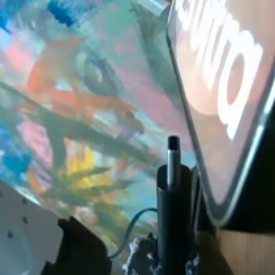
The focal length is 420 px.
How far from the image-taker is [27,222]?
13.13 inches

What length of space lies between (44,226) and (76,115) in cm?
73.9

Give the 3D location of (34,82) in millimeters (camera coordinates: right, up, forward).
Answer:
(-244, 132, 1020)

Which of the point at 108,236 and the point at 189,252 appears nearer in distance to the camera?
the point at 189,252

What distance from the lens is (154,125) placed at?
1.026m

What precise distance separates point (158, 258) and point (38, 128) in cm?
108.2

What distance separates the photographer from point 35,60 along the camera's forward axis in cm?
96.9

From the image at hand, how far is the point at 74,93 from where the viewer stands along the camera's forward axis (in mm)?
1013

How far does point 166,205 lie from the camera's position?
8.7 cm

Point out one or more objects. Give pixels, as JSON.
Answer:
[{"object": "plug", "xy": [170, 187]}, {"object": "phone", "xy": [273, 49]}]

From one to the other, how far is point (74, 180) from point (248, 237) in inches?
36.07

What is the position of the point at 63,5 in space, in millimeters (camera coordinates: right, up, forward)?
(-148, 265, 846)

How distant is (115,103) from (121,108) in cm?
2.0

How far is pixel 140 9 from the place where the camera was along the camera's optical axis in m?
0.808

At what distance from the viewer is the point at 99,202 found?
4.330 ft

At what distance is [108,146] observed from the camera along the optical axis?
1.123m

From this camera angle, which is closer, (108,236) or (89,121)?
(89,121)

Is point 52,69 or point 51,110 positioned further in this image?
point 51,110
